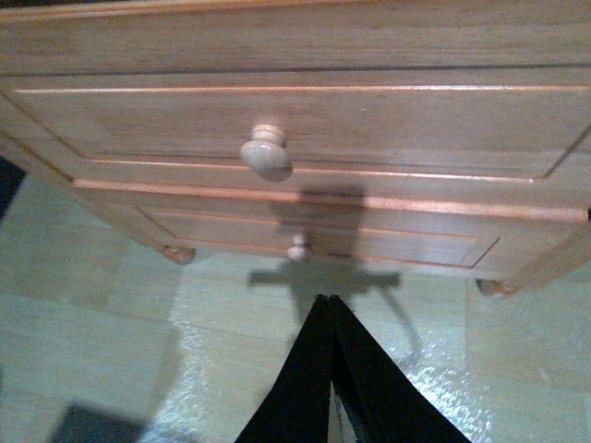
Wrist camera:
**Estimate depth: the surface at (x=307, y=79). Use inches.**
5.7 inches

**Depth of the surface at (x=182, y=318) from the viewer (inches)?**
21.5 inches

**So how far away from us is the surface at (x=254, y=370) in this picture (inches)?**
19.4 inches

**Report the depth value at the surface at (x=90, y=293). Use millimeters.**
600 millimeters

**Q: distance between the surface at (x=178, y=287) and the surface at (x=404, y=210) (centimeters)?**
43.7 centimeters

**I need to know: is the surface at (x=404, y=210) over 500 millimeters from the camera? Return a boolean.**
false

